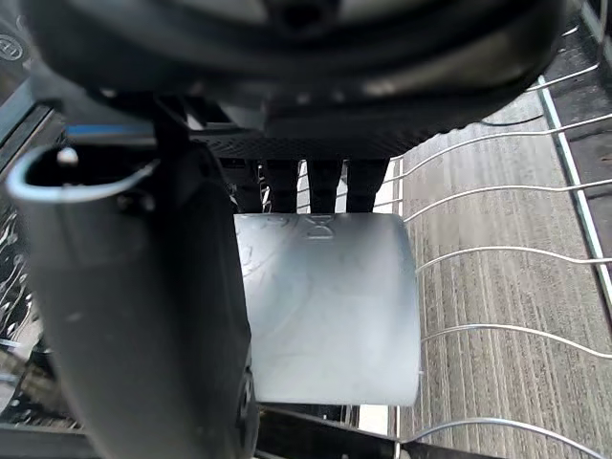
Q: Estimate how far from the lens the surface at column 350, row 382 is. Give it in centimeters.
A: Approximately 8 cm
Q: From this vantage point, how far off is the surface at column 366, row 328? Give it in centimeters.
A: Approximately 9 cm
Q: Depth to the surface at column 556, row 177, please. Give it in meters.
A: Approximately 0.55 m
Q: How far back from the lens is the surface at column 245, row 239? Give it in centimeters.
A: Approximately 10 cm
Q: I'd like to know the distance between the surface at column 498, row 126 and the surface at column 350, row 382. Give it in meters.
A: Approximately 0.78 m
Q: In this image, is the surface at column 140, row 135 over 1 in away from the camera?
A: Yes
